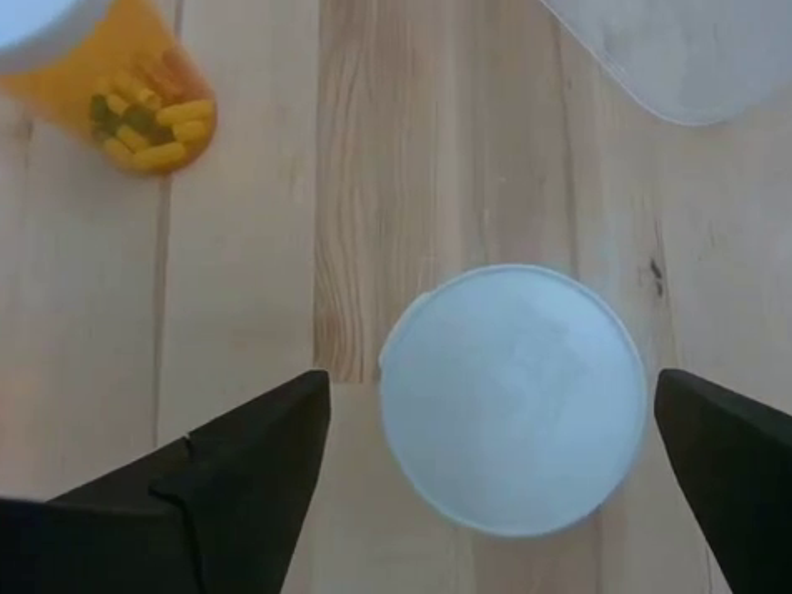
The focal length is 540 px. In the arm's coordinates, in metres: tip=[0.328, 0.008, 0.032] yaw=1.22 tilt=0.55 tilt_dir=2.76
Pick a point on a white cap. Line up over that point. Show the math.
White cap: pixel (516, 393)
Where the gripper would land: (495, 388)
Error right in the picture ≈ 0.001 m
Error up in the picture ≈ -0.001 m
Picture right, in the arm's axes = (cos(yaw), sin(yaw)) = (cos(1.22), sin(1.22)) = (0.344, 0.939)
Picture up, in the arm's axes = (-sin(yaw), cos(yaw)) = (-0.939, 0.344)
Move = error right * picture right + error up * picture up = 0.001 * (0.344, 0.939) + (-0.001) * (-0.939, 0.344) = (0.001, 0.001) m
New position = tip + move = (0.328, 0.008) + (0.001, 0.001) = (0.329, 0.009) m
Length of the move = sqrt(0.001^2 + 0.001^2) = 0.001 m
Lined up before moving (within 0.02 m)? 0.001 < 0.02, so yes
